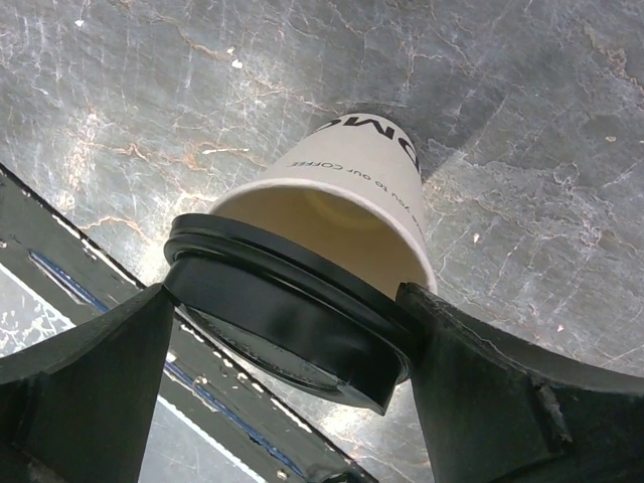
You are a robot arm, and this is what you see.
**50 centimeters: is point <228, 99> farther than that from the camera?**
Nope

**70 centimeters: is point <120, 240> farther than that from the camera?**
Nope

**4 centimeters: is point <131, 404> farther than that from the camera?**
Yep

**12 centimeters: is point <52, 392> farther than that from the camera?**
Nope

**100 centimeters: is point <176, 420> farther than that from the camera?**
Nope

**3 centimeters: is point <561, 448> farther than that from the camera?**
Yep

